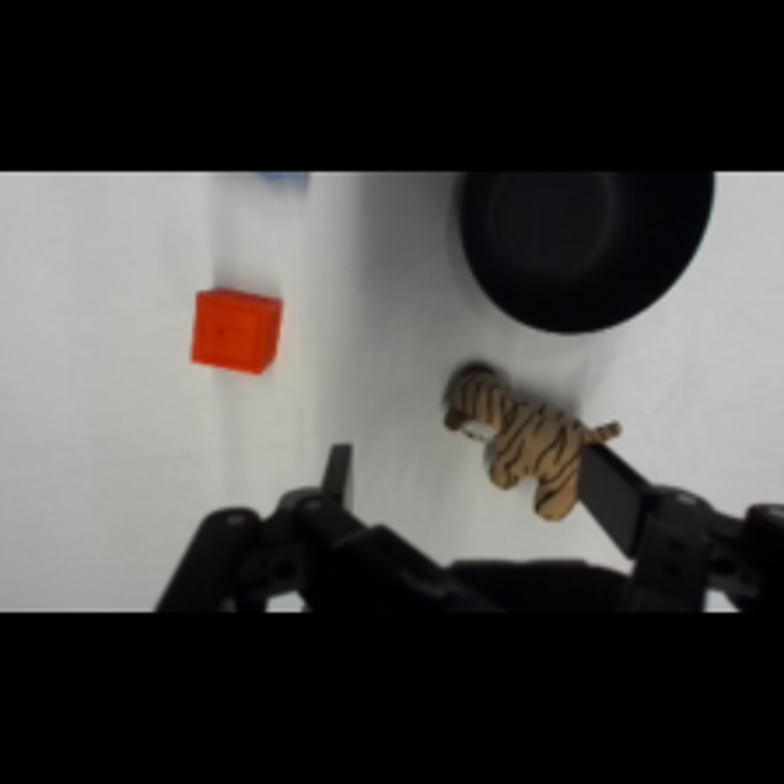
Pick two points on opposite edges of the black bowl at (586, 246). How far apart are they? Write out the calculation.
Actual size ≈ 16.4 cm
Edge pixels: (467, 252), (694, 252)
Size in the image = 694 − 467 = 227 px
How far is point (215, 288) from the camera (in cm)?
36.7
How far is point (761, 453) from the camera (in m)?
0.417
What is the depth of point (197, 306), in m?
0.322
